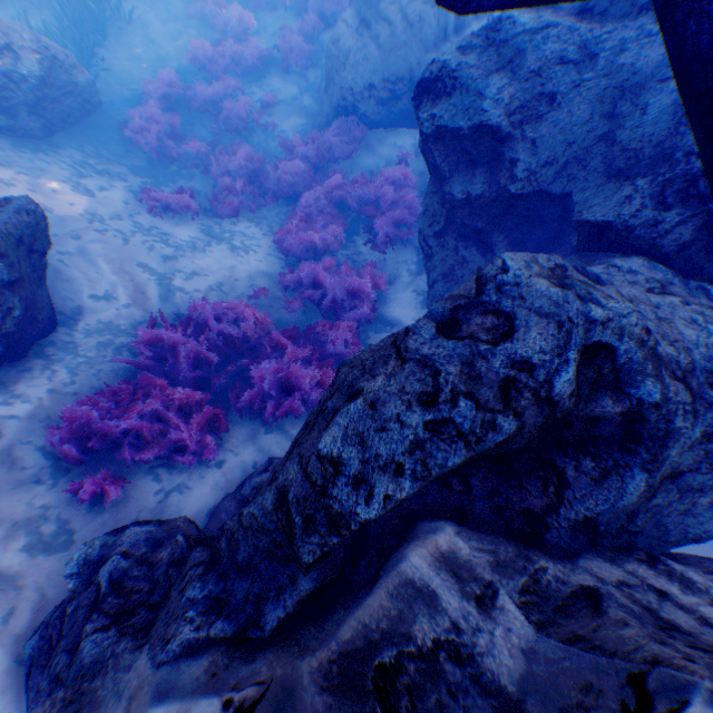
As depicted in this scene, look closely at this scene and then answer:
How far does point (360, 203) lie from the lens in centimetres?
889

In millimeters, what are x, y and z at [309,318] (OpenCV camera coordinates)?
(-950, -771, 7152)

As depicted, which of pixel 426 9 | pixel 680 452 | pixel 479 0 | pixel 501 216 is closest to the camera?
pixel 680 452

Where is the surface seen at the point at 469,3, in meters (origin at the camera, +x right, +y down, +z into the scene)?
(0.90, -2.80, 2.83)

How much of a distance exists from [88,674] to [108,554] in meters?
0.91

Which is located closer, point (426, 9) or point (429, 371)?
point (429, 371)

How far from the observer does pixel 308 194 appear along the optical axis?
28.5 ft

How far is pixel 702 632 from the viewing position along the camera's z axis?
5.81ft

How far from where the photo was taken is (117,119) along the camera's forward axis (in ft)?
32.8

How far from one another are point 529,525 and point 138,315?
256 inches

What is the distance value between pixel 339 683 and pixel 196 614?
1.11m

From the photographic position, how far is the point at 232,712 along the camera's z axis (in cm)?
159

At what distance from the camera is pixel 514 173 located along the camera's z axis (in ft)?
15.0

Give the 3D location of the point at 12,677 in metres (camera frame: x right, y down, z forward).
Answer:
(-2.71, 2.53, 2.81)

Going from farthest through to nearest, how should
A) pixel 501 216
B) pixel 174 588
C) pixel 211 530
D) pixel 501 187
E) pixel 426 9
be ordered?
1. pixel 426 9
2. pixel 501 216
3. pixel 501 187
4. pixel 211 530
5. pixel 174 588

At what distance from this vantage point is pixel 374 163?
30.3 ft

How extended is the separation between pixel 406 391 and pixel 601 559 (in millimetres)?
1697

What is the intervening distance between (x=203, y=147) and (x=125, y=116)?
8.45ft

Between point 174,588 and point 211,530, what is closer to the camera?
point 174,588

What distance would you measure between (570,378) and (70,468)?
5211 millimetres

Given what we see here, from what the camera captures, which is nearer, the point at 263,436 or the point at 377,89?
the point at 263,436

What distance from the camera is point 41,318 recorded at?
5102 mm

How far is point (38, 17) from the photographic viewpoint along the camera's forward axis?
11500mm
